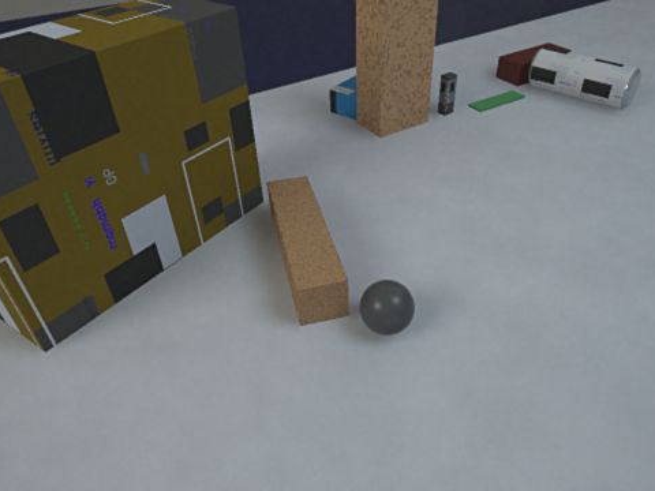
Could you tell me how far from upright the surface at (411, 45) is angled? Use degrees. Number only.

0

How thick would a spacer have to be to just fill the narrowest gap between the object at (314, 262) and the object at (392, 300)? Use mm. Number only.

10

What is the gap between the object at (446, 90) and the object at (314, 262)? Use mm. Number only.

259

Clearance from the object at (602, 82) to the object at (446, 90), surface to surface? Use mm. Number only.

135

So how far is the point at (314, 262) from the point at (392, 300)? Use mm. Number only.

68

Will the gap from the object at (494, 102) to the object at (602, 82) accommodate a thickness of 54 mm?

No

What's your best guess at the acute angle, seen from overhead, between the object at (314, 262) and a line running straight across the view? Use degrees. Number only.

77

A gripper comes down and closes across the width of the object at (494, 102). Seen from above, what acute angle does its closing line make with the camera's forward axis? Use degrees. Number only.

31

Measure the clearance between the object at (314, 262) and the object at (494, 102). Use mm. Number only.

299

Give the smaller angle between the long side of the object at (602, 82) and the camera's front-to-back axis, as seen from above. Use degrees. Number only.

46

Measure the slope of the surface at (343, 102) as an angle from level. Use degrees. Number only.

90

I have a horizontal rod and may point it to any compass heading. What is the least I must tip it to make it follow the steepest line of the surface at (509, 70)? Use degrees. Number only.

89

